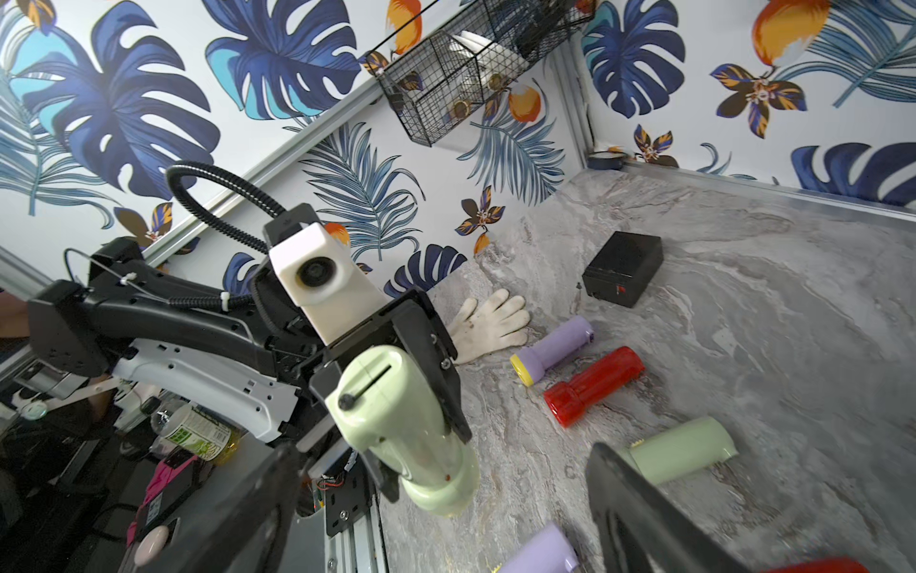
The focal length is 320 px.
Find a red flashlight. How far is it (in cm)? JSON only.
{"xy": [570, 397], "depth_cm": 39.2}
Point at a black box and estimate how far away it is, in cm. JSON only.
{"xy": [618, 273], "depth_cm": 46.6}
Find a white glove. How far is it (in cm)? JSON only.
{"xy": [484, 331], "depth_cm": 58.3}
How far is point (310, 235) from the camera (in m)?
0.18
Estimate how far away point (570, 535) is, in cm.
33.3
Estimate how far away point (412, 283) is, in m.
0.83
